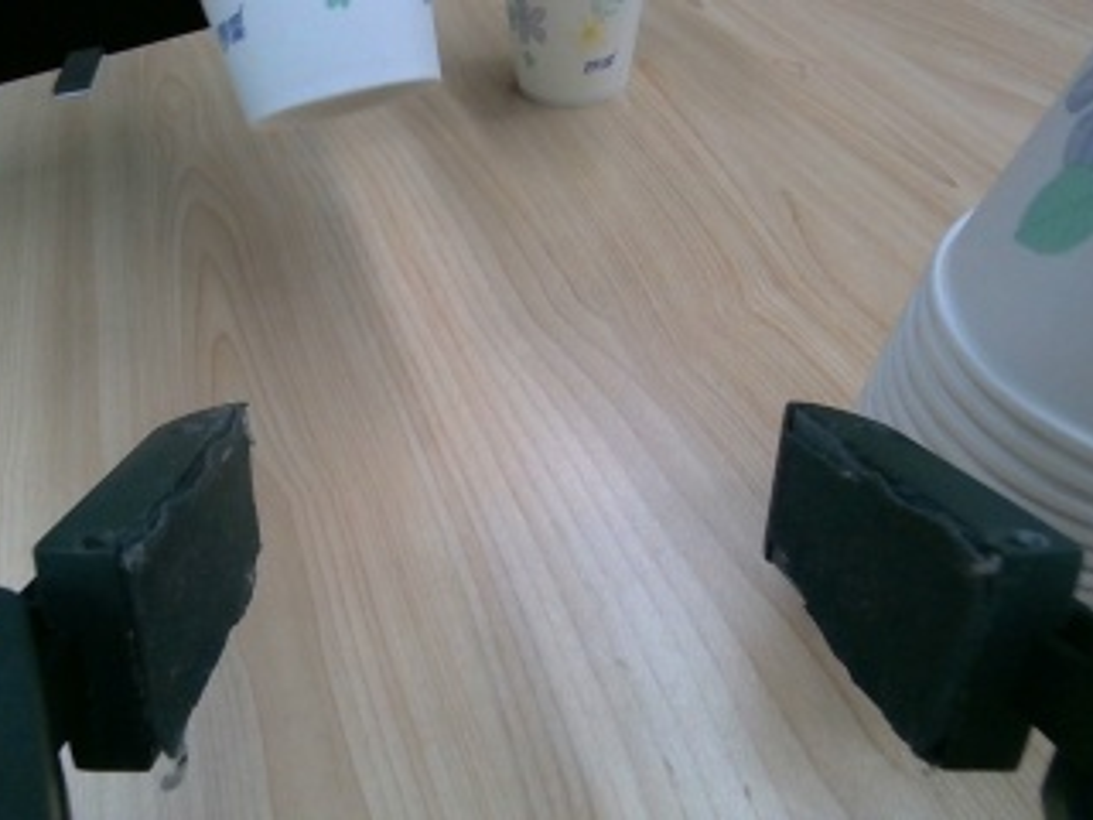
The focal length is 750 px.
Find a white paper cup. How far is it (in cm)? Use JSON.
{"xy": [319, 56], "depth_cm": 17.9}
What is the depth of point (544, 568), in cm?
20.5
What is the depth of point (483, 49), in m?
0.387
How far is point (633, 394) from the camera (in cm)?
23.9
